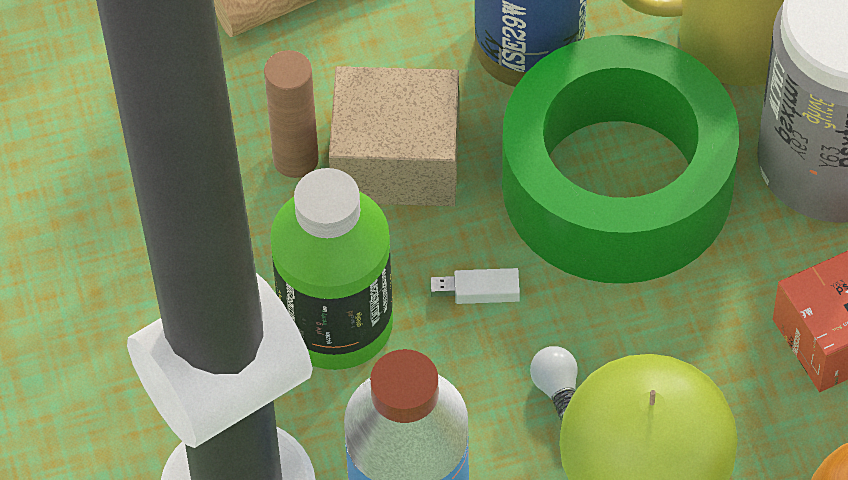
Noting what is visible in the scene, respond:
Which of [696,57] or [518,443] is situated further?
[696,57]

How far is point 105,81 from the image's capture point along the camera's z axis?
1.67 metres

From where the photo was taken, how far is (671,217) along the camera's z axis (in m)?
1.56

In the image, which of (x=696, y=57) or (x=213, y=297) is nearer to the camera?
(x=213, y=297)

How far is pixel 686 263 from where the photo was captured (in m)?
1.60

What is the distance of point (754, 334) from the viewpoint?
1585 millimetres

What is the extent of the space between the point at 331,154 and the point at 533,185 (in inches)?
3.97

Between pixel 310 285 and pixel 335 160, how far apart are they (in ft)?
0.33

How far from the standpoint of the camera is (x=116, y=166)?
164.1cm

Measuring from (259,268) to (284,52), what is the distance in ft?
0.36

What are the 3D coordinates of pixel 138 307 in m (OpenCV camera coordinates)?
(-0.140, 0.033, 1.598)

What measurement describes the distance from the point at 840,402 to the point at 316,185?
0.28 metres

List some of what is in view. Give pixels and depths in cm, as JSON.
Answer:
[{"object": "cylinder", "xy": [291, 113], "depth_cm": 158.6}]

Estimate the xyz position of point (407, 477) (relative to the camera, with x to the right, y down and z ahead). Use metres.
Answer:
(-0.007, 0.106, 1.449)

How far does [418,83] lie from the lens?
5.292 feet

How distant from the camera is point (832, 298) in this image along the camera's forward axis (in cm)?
155.1

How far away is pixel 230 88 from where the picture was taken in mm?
1665

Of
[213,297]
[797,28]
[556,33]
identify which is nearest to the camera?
[213,297]
